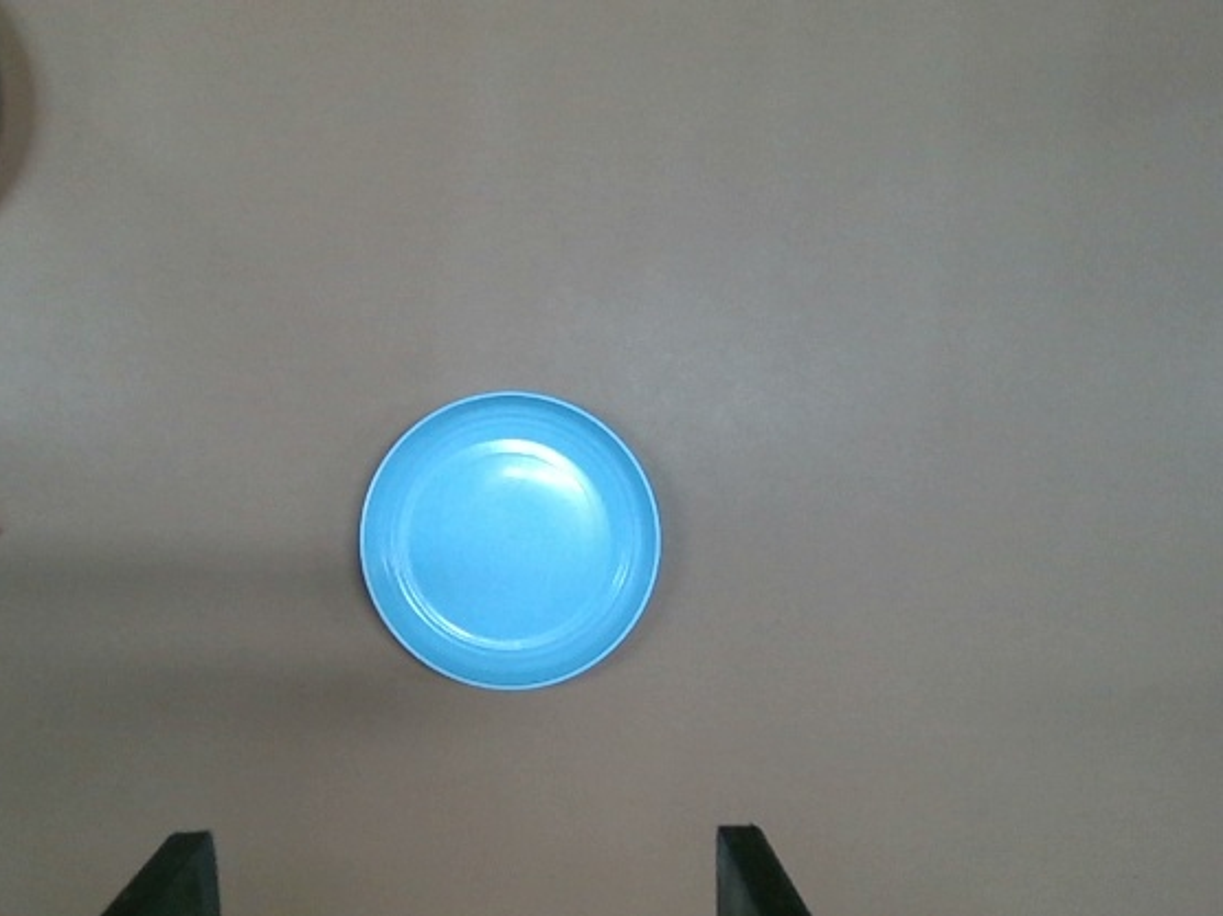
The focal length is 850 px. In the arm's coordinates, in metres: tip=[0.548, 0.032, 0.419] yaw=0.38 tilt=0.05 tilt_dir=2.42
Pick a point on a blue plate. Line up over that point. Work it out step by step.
Blue plate: pixel (508, 526)
Spot straight below the gripper: (516, 573)
Offset right in the image ≈ -0.004 m
Offset up in the image ≈ 0.032 m
Image right, in the arm's axes = (cos(yaw), sin(yaw)) = (cos(0.38), sin(0.38)) = (0.929, 0.371)
Image up, in the arm's axes = (-sin(yaw), cos(yaw)) = (-0.371, 0.929)
Move = offset right × image right + offset up × image up = -0.004 × (0.929, 0.371) + 0.032 × (-0.371, 0.929) = (-0.016, 0.028) m
New position = tip + move = (0.548, 0.032) + (-0.016, 0.028) = (0.532, 0.060) m
Distance to move = √((-0.016)² + 0.028²) = 0.032 m
Already lined up (within 0.02 m)? 0.032 ≥ 0.02, so no
